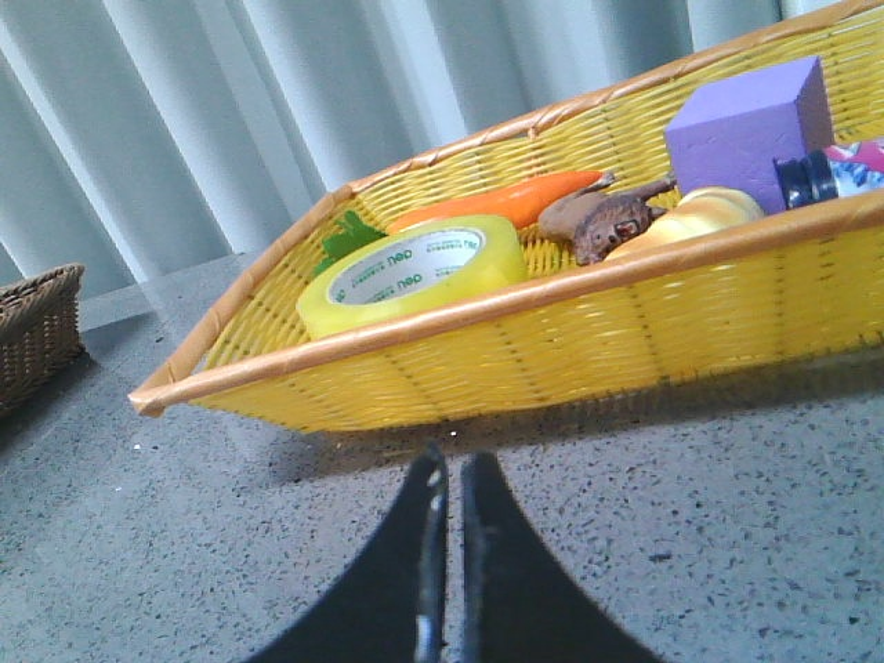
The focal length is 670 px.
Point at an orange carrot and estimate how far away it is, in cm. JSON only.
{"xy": [497, 202], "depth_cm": 42.6}
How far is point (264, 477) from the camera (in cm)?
31.3
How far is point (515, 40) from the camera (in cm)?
62.0
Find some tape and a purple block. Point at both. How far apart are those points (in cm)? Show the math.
Tape: at (410, 274), depth ≈ 36.9 cm
Purple block: at (746, 123), depth ≈ 31.5 cm
Gap across the image ≈ 17.1 cm
Depth gap = 36.9 - 31.5 = 5.4 cm
Distance = √(gap across the image² + depth gap²) = √(17.1² + 5.4²) = 17.9 cm
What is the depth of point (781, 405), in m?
0.233
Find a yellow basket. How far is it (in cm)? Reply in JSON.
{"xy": [580, 333], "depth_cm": 23.0}
